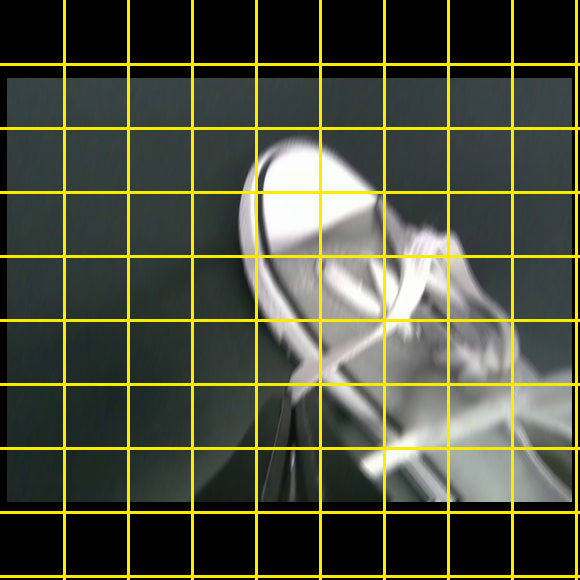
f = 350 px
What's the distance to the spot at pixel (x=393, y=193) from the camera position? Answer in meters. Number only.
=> 0.25
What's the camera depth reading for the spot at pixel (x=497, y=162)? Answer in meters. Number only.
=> 0.29
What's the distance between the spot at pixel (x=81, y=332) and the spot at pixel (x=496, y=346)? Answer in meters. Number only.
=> 0.19
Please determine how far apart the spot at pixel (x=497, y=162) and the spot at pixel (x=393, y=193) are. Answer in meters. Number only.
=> 0.12
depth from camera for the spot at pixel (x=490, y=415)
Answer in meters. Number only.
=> 0.13
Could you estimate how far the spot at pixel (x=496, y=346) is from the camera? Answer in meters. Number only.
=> 0.15
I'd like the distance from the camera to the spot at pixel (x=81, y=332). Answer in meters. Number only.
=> 0.16
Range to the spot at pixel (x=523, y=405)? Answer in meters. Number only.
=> 0.12
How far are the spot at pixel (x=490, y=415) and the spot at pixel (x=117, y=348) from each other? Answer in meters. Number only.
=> 0.16
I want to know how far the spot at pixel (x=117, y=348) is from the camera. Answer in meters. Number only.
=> 0.16
